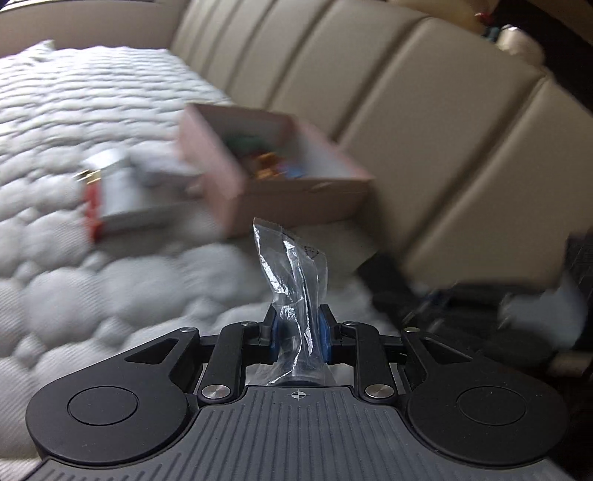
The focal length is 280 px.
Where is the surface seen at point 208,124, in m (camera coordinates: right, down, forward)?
(-0.129, -0.172, 0.362)

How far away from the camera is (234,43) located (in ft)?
1.895

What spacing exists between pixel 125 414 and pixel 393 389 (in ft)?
0.217

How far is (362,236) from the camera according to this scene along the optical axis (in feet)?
1.245

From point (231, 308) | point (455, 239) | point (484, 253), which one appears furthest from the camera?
point (455, 239)

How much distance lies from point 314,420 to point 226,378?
1.02 inches

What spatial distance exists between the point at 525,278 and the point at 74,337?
423mm

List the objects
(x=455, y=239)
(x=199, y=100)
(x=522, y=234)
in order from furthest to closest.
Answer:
1. (x=199, y=100)
2. (x=455, y=239)
3. (x=522, y=234)

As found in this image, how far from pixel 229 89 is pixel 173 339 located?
26.68 inches

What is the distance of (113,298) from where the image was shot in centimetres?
16.9

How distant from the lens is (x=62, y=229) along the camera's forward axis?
183 millimetres

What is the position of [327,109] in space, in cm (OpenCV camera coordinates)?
(4.8, -21.6, 40.9)

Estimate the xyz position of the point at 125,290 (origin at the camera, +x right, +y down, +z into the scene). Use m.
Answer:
(-0.129, 0.035, 0.177)

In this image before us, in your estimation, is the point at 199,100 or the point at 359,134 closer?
the point at 359,134

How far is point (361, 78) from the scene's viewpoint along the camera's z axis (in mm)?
356

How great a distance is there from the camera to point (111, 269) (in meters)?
0.186

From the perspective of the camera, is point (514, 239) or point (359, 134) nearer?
point (514, 239)

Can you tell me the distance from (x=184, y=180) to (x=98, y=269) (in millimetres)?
131

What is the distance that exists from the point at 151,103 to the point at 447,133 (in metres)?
0.525

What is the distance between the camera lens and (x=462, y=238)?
0.289m

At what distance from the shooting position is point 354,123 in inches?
14.91

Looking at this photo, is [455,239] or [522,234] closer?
[522,234]

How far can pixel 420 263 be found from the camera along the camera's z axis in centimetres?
33.5
